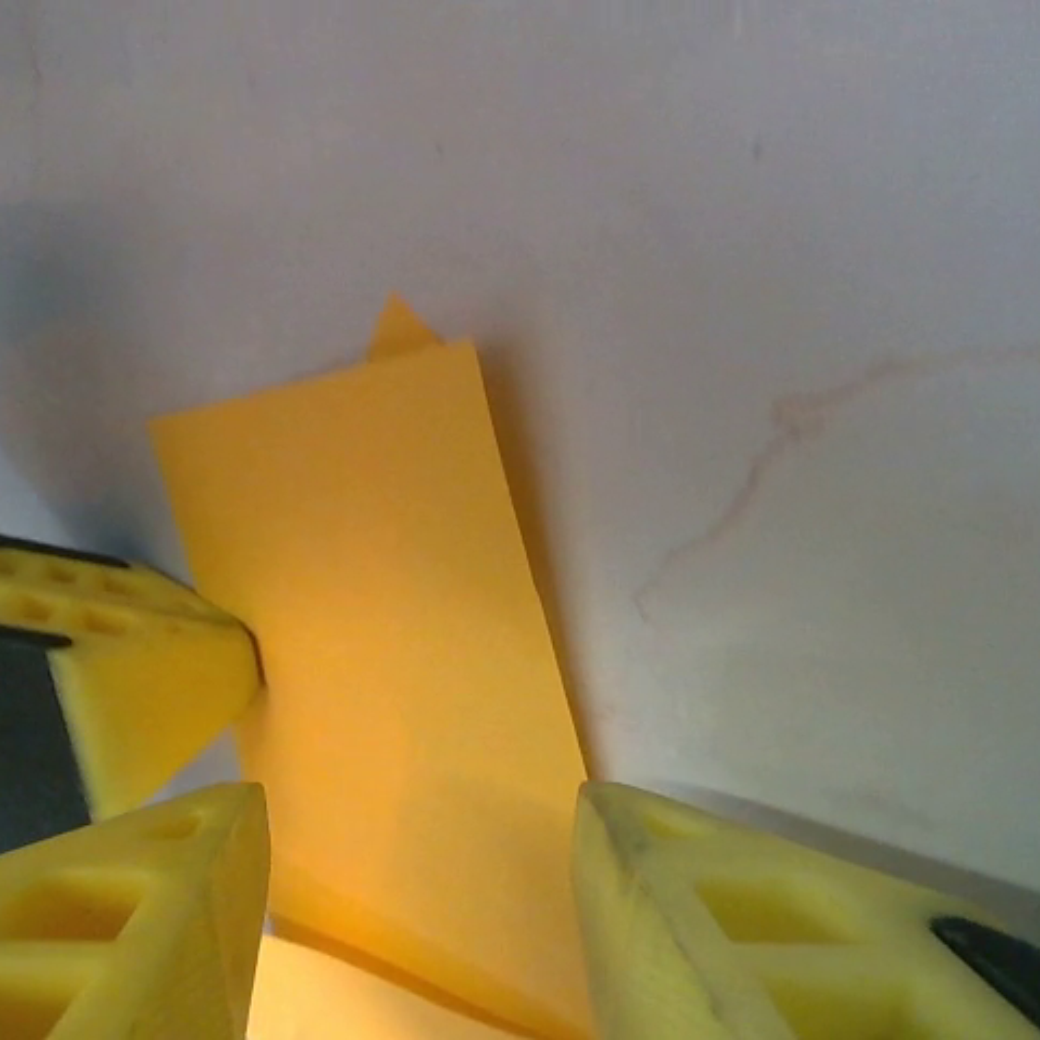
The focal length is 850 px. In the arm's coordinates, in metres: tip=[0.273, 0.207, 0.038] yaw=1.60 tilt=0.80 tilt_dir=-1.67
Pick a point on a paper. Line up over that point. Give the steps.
Paper: pixel (343, 510)
Spot straight below the gripper: (568, 725)
Error right in the image: about -0.043 m
Error up in the image: about 0.018 m
Image right, in the arm's axes = (cos(yaw), sin(yaw)) = (cos(1.60), sin(1.60)) = (-0.029, 1.000)
Image up, in the arm's axes = (-sin(yaw), cos(yaw)) = (-1.000, -0.029)
Move = error right * image right + error up * image up = -0.043 * (-0.029, 1.000) + 0.018 * (-1.000, -0.029) = (-0.017, -0.044) m
Target = tip + move = (0.273, 0.207) + (-0.017, -0.044) = (0.256, 0.163) m
Length of the move = sqrt((-0.017)^2 + (-0.044)^2) = 0.047 m
Lined up before the move (within 0.02 m)? 0.047 >= 0.02, so no
